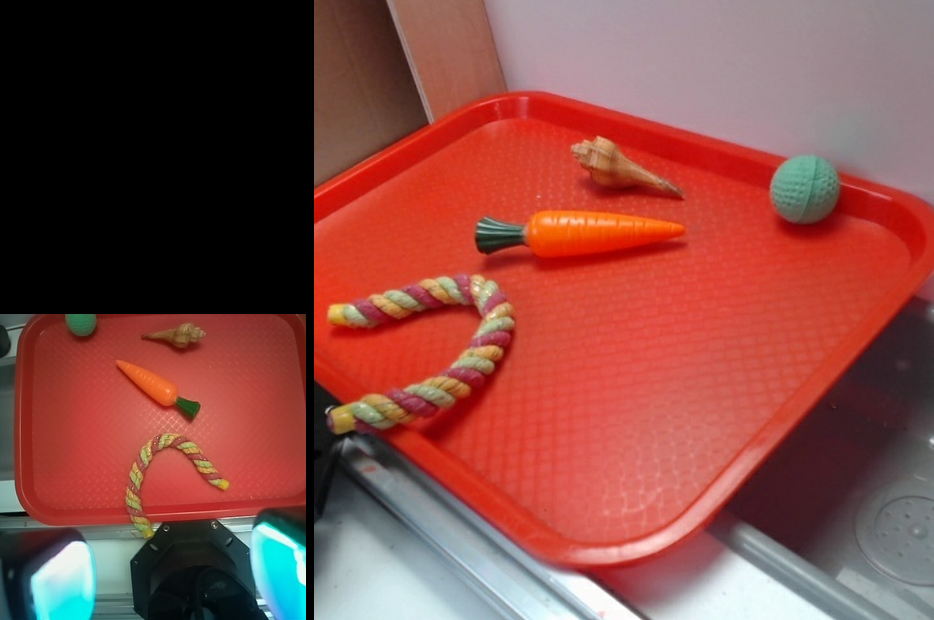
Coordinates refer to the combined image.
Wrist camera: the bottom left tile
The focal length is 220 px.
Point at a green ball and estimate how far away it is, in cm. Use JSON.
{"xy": [80, 319], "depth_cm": 26.6}
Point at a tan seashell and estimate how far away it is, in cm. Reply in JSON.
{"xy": [177, 333], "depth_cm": 27.1}
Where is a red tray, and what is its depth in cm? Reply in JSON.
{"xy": [304, 421], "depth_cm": 28.8}
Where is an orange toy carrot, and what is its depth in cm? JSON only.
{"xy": [154, 386], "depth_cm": 27.5}
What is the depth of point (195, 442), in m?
0.283
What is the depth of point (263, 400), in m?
0.290
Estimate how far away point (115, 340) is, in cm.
29.2
